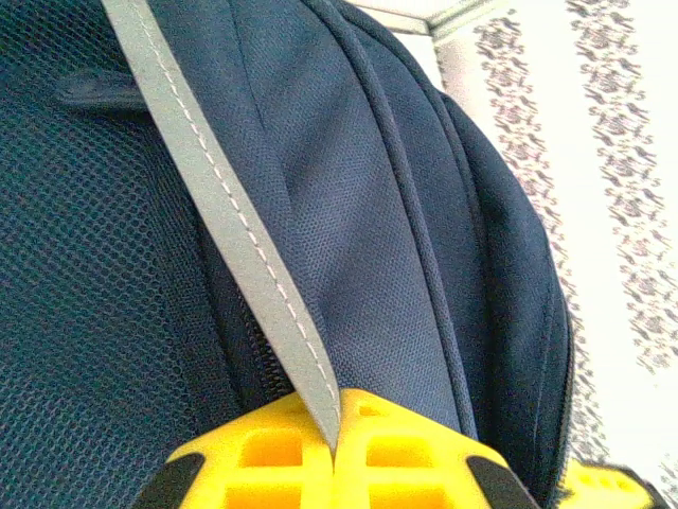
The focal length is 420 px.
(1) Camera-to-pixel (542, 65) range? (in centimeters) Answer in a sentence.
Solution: It's roughly 62 cm from the lens.
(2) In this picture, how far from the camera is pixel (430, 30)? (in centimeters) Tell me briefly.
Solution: Roughly 68 cm from the viewpoint.
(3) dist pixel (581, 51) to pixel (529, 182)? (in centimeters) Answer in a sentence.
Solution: It comes to 20 cm.
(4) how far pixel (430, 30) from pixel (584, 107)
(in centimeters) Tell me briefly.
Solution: Estimated: 27 cm.
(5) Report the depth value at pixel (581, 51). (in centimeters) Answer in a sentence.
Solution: Its depth is about 58 cm.
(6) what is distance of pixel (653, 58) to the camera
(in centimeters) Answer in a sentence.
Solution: Pixel (653, 58) sits about 53 cm away.
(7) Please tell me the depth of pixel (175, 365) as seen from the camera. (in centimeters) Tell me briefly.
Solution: Close to 9 cm.
